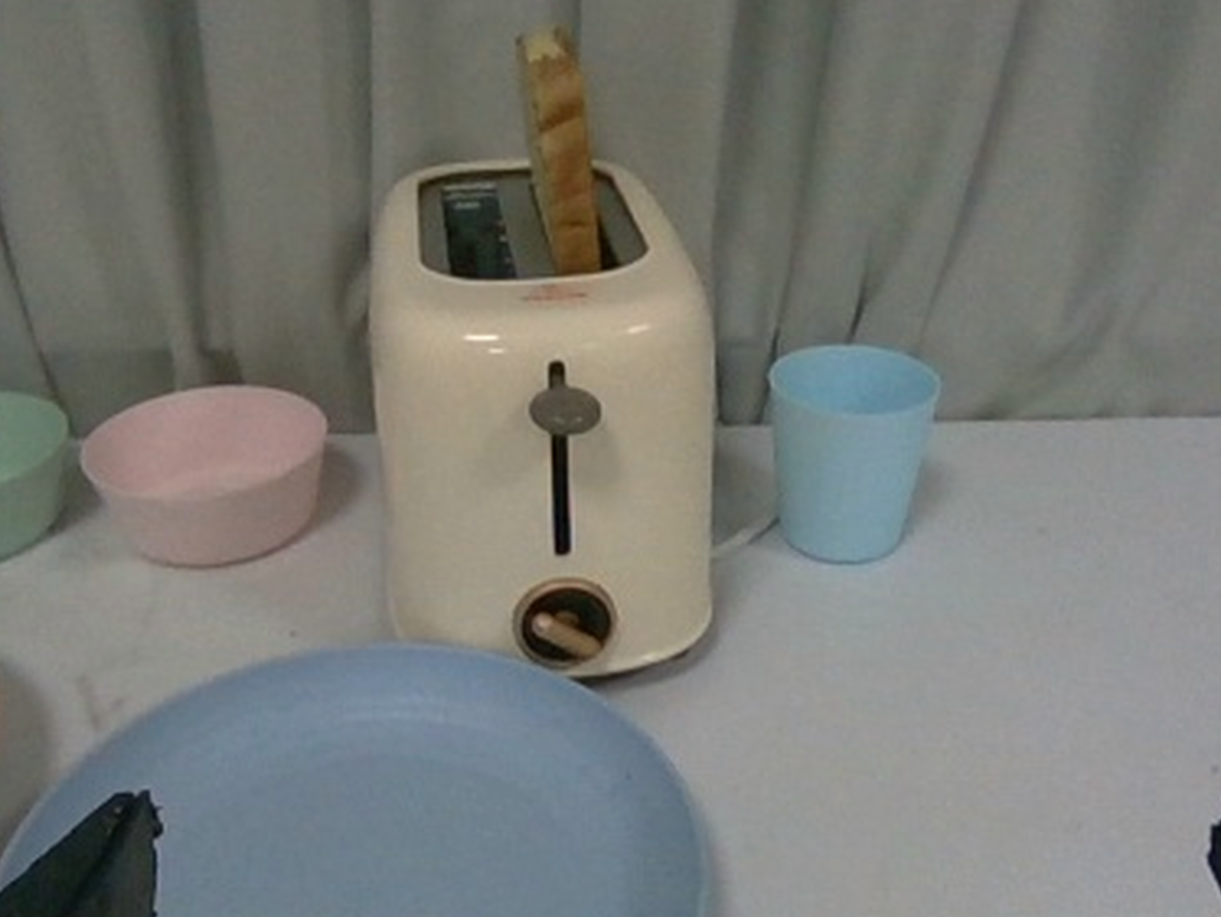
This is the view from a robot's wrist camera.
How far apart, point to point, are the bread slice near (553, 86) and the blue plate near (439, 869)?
11.5 inches
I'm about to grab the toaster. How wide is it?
5.0 inches
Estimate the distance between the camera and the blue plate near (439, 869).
17.4 inches
